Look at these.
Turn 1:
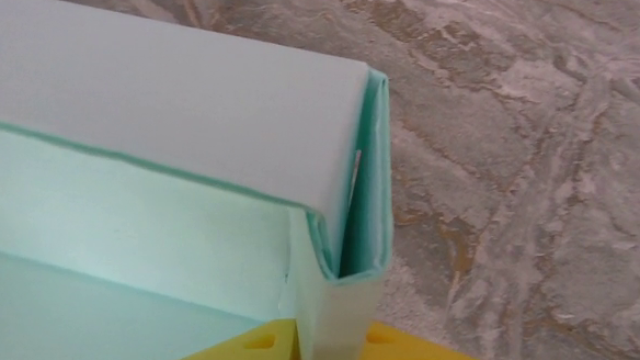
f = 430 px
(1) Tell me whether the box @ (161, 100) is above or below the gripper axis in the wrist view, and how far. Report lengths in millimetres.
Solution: up 50
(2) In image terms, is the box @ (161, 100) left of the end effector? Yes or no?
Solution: Yes
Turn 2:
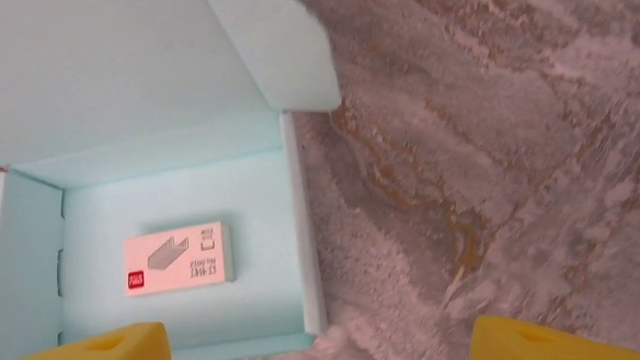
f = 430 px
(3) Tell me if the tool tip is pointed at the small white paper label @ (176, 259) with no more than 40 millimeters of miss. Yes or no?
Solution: No
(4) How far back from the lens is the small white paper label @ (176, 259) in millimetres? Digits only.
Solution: 215
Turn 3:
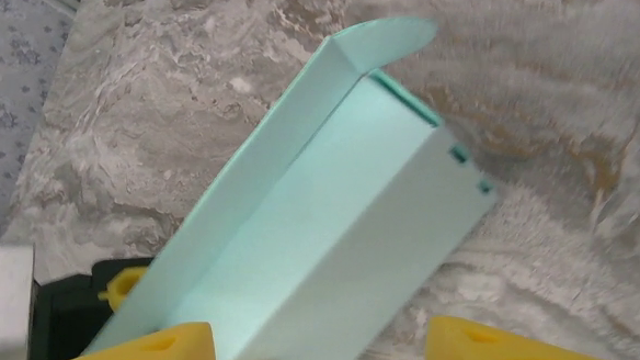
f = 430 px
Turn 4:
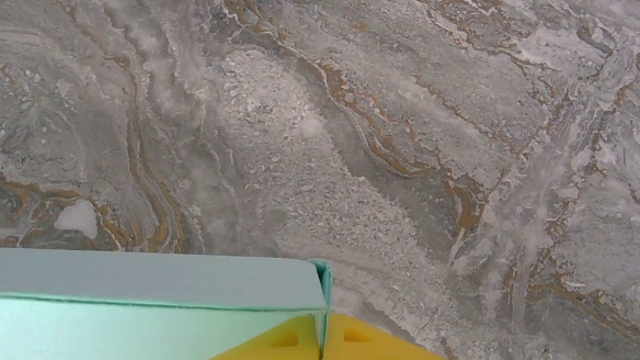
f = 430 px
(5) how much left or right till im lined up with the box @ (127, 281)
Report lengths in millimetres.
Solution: left 44
